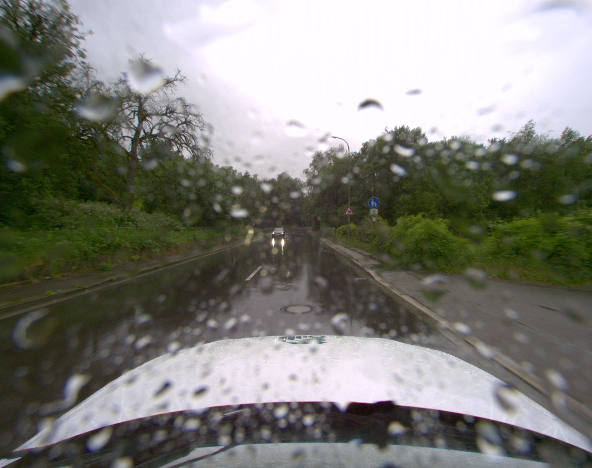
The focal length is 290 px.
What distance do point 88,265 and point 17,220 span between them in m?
3.42

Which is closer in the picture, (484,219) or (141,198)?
(141,198)

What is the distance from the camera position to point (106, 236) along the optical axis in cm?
1120

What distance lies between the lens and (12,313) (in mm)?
5382

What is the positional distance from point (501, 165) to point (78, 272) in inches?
1618

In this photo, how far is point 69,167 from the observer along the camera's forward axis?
10.3 m

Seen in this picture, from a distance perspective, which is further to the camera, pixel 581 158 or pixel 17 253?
pixel 581 158

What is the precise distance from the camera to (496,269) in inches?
319

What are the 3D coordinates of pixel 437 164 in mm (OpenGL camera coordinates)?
(15115, 7309, -30600)

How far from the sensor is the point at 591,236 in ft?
25.4

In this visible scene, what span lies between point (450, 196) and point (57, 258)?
31537mm

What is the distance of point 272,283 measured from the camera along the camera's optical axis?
7.96 m

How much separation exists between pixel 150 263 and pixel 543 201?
39695 mm

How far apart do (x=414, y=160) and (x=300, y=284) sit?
32.7m

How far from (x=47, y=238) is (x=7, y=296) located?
2955 mm

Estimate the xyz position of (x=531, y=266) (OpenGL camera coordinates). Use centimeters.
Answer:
(639, -88, -785)

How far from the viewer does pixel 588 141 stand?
1527 inches

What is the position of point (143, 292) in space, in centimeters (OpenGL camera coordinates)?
(-699, -265, -1338)

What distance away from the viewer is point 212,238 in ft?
77.1

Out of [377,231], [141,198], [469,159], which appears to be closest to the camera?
[377,231]

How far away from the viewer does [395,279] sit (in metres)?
7.94

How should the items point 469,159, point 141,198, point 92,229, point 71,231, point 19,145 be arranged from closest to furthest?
point 19,145 → point 71,231 → point 92,229 → point 141,198 → point 469,159
